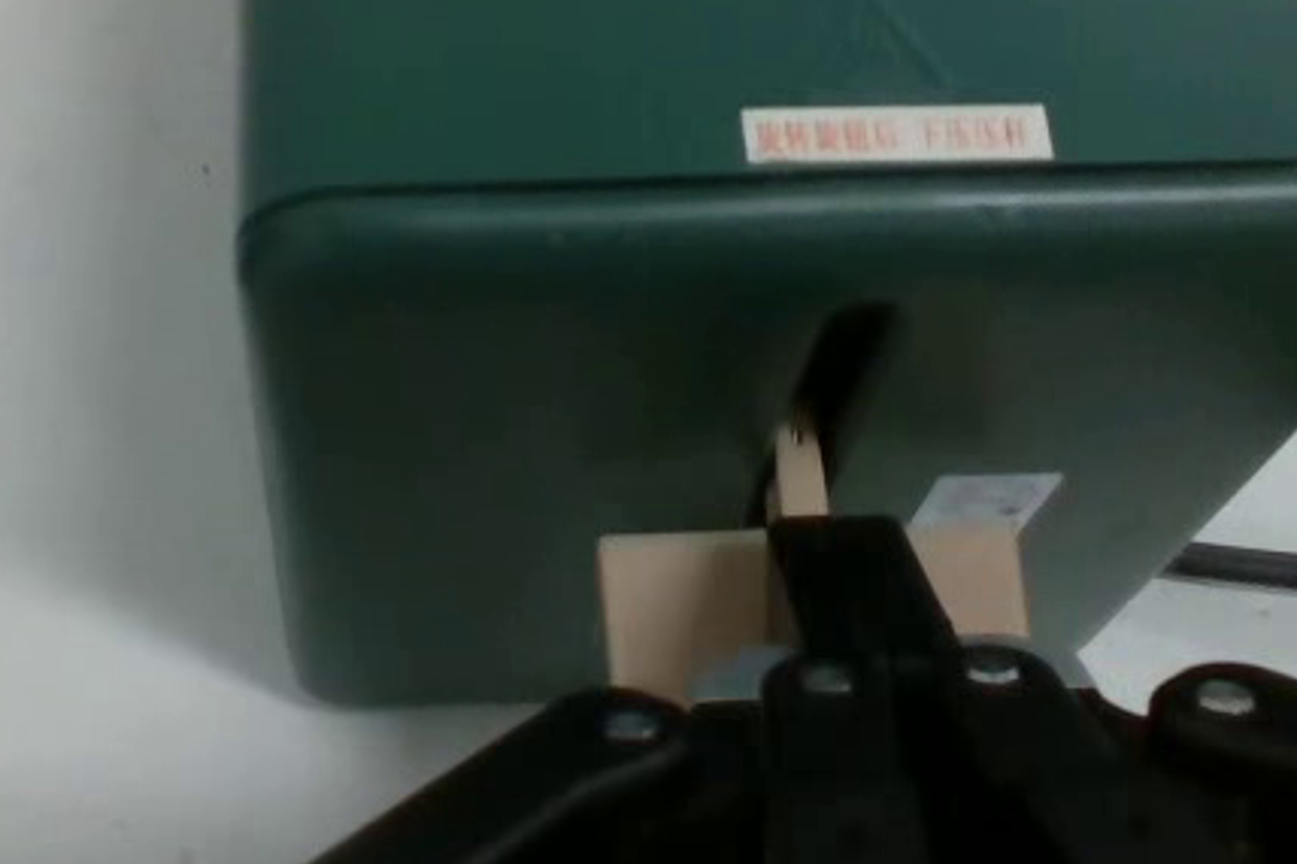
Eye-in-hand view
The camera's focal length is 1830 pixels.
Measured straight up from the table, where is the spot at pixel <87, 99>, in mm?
~0 mm.
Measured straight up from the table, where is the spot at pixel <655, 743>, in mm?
~170 mm.
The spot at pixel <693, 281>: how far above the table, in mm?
~152 mm.
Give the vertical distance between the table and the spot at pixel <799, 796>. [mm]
~181 mm.
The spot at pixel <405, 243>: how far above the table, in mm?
~156 mm.
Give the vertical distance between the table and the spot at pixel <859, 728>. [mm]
~173 mm.
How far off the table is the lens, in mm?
~306 mm.
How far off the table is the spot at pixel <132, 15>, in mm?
~0 mm.
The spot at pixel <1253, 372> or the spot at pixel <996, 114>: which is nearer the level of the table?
The spot at pixel <1253, 372>.
